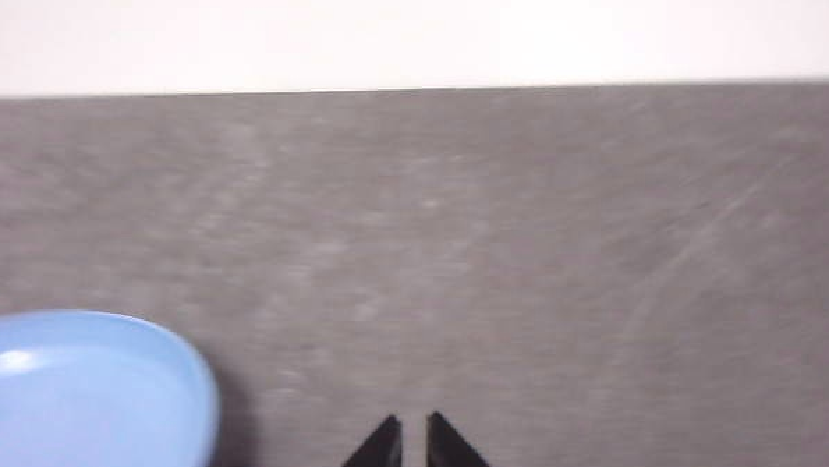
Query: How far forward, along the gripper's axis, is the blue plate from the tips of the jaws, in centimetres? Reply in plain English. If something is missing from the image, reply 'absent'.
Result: The remaining forward travel before the fingers are even with the blue plate is 12.2 centimetres.
